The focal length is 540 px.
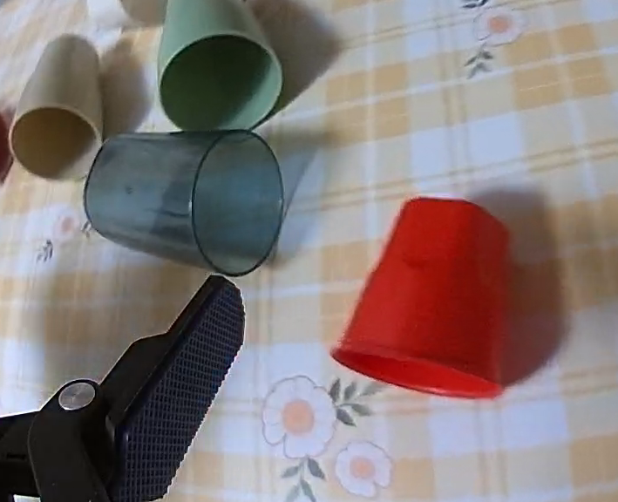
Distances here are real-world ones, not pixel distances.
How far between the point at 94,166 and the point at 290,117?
0.115m

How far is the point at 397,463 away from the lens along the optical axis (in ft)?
0.709

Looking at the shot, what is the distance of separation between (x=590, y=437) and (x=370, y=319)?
0.101 meters

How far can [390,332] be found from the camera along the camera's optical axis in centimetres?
17.5

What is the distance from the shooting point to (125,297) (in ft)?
1.032

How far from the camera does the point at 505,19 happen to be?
0.260m

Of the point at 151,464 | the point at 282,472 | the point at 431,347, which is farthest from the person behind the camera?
the point at 282,472

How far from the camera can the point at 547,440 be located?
0.191 m

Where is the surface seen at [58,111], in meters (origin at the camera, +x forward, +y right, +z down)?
(0.373, -0.196, -0.094)

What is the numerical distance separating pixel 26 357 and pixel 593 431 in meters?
0.347

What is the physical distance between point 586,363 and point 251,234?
0.568 feet

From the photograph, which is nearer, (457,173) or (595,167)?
(595,167)

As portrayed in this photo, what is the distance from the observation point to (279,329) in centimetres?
26.2

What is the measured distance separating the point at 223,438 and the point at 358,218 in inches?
5.12

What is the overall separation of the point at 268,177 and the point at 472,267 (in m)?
0.129

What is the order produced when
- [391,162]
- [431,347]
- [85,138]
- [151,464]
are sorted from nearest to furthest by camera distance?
[151,464] → [431,347] → [391,162] → [85,138]

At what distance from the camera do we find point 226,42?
33.5cm

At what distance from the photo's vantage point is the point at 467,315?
17.4 cm

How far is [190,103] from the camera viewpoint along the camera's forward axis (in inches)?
12.05

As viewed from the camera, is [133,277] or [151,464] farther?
[133,277]

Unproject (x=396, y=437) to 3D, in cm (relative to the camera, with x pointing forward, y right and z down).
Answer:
(22.0, 3.3, 8.1)

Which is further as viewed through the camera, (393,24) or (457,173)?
(393,24)

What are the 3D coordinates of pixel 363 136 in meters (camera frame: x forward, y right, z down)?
(0.276, 0.028, -0.060)
